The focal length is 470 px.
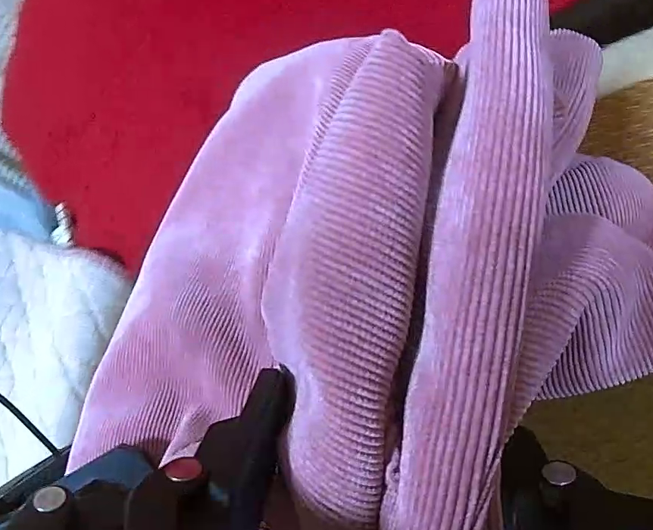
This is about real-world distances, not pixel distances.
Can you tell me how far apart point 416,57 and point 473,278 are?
0.064m

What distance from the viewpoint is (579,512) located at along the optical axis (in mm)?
69

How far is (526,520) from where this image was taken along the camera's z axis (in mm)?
75

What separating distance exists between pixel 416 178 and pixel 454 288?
0.030 metres

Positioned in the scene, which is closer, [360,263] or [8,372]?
[360,263]

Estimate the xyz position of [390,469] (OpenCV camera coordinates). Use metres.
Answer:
(0.013, 0.044, 0.094)

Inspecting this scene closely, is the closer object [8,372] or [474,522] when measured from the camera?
[474,522]

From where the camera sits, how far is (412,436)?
8.7cm

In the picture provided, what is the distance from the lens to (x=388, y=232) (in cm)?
10.2

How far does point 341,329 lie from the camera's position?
10.1 cm

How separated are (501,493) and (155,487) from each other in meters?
0.070

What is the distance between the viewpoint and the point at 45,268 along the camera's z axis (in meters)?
0.900

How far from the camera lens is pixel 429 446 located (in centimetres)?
8.4

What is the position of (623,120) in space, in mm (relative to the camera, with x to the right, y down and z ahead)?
(168, -83, 221)

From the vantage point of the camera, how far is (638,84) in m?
0.219

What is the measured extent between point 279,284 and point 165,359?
7.0 centimetres

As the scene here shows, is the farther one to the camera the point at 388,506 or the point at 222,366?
the point at 222,366
